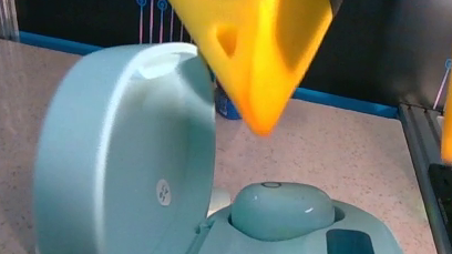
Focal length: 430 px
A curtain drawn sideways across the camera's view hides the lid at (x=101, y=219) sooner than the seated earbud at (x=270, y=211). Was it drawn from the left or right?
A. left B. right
A
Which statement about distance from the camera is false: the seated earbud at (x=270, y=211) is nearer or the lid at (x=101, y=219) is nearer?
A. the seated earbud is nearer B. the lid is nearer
A
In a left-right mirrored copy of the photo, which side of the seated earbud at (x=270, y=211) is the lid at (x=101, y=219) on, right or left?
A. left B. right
B
